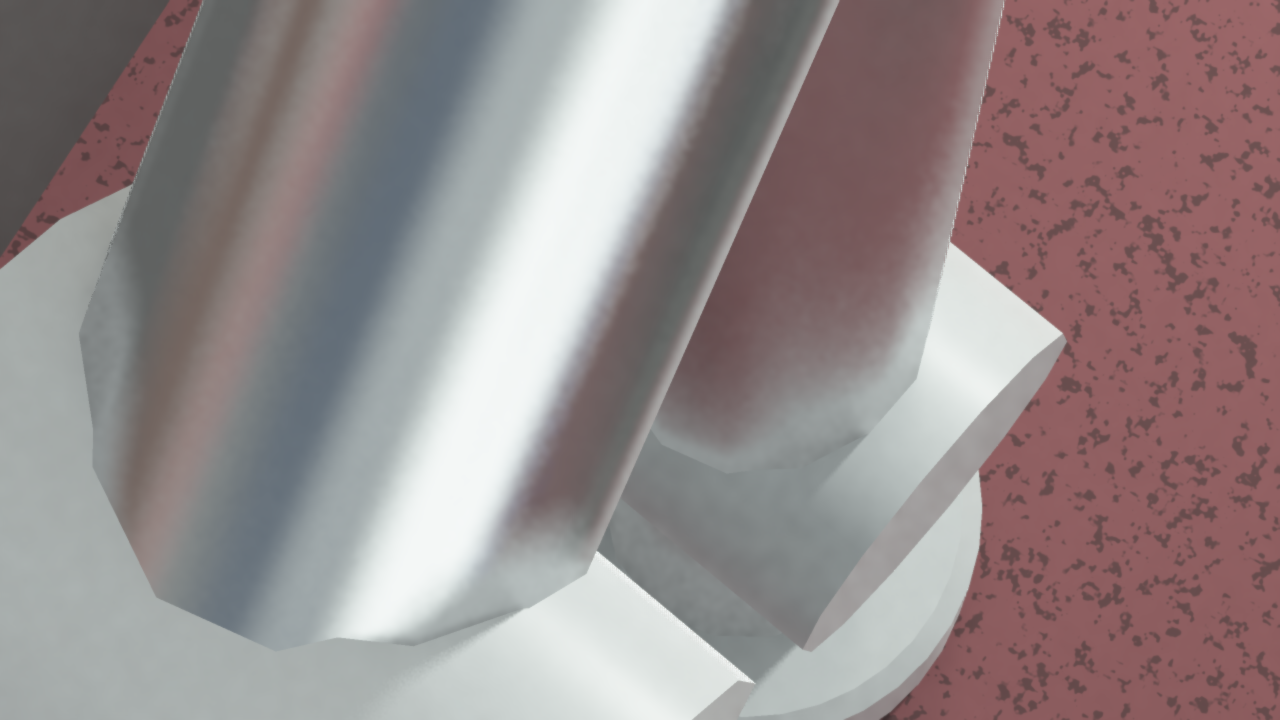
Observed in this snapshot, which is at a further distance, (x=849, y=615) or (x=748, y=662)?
(x=748, y=662)

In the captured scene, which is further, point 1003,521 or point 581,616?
point 1003,521

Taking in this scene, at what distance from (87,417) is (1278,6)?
2.009ft

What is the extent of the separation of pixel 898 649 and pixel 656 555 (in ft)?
0.220

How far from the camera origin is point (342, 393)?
0.459m

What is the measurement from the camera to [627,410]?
47.3 centimetres

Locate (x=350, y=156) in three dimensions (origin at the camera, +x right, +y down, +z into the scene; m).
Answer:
(-0.025, -0.018, 0.451)

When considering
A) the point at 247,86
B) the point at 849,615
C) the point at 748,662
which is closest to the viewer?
the point at 247,86

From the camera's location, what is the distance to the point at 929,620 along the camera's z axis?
987 millimetres

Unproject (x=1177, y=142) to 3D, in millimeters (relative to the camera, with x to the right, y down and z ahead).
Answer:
(110, -44, 1047)

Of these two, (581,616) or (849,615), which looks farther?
(849,615)

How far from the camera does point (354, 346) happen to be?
457 mm

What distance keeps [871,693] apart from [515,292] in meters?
0.537

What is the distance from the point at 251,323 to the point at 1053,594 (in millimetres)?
578

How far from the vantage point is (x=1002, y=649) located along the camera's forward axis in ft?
3.350

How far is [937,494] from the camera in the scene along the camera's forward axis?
87.6 centimetres

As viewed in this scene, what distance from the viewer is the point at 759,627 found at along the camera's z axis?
97.7 cm

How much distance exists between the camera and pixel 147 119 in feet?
3.433

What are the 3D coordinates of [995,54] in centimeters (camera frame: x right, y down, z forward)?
(7.3, -6.3, 105.1)

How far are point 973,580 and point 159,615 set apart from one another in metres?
0.565

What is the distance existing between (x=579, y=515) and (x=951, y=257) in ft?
1.289

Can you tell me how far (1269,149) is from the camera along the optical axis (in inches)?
41.22

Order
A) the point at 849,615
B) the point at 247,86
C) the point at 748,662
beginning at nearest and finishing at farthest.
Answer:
the point at 247,86 → the point at 849,615 → the point at 748,662
